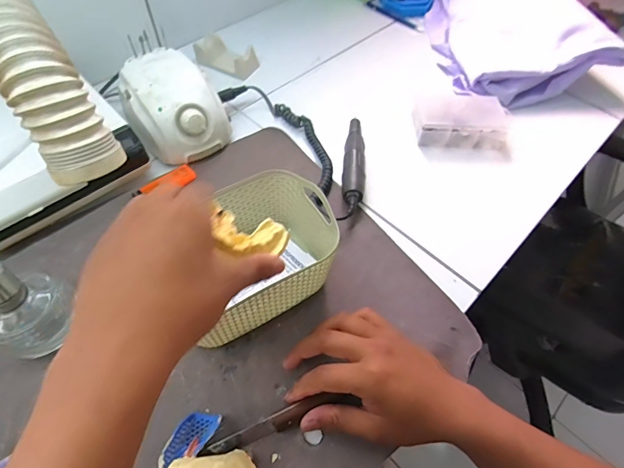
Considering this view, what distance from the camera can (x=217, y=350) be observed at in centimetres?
36.2

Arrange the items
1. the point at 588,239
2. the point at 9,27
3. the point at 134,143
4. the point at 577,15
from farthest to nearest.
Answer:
the point at 588,239 → the point at 577,15 → the point at 134,143 → the point at 9,27

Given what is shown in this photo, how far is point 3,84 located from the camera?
0.293m

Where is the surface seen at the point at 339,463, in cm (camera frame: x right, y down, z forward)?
(2.3, 19.0, 31.8)

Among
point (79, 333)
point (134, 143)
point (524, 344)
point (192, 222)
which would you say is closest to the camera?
point (79, 333)

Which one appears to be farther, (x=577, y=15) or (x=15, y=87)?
(x=577, y=15)

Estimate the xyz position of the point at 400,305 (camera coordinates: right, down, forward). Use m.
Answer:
(0.092, 0.074, 0.397)

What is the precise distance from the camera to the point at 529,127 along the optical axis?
21.61 inches

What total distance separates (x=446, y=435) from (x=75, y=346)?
0.271m

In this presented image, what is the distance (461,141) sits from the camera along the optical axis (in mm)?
521

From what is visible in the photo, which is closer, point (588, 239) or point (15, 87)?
point (15, 87)

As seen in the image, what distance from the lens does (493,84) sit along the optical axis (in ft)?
1.811

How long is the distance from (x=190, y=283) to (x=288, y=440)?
191 millimetres

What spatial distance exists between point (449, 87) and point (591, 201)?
1207 millimetres

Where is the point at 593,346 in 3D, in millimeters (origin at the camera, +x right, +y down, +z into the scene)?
(449, 179, 613)

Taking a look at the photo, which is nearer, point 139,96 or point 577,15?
point 139,96

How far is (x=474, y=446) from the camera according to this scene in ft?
1.019

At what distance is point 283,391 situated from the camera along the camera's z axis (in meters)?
0.346

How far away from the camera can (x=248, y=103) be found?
1.831 ft

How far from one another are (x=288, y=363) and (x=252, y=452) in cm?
7.5

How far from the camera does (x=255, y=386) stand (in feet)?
1.141

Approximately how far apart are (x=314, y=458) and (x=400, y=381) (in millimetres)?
101

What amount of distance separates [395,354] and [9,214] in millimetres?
397
